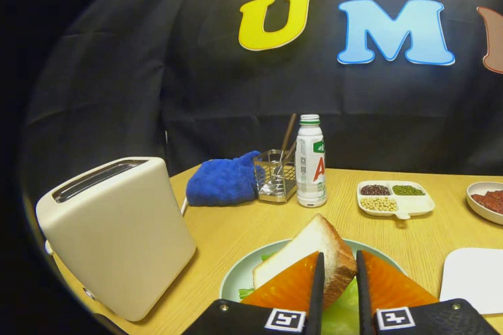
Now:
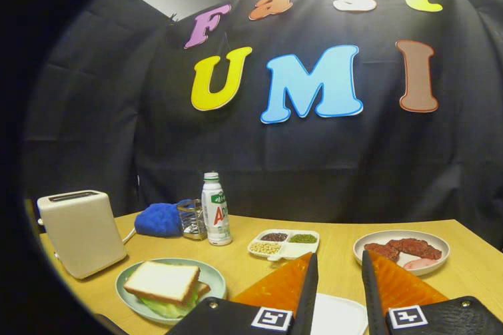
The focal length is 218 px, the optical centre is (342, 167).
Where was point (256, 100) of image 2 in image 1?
[329, 41]
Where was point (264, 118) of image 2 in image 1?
[342, 58]
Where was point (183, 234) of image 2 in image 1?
[259, 197]
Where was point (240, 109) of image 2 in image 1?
[307, 50]
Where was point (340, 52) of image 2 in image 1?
[424, 5]
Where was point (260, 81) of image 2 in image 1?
[331, 22]
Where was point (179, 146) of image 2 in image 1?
[225, 93]
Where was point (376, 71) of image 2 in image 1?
[462, 29]
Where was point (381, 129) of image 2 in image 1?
[466, 83]
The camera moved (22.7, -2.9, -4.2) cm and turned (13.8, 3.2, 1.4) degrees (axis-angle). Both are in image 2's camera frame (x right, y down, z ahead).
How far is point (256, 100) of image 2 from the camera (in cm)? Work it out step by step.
Same point in image 1: (329, 41)
Lens distortion: too large to triangulate
Depth by eye ≈ 70.3 cm
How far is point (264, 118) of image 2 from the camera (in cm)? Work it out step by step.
Same point in image 1: (342, 58)
Lens distortion: too large to triangulate
Depth by eye ≈ 69.7 cm
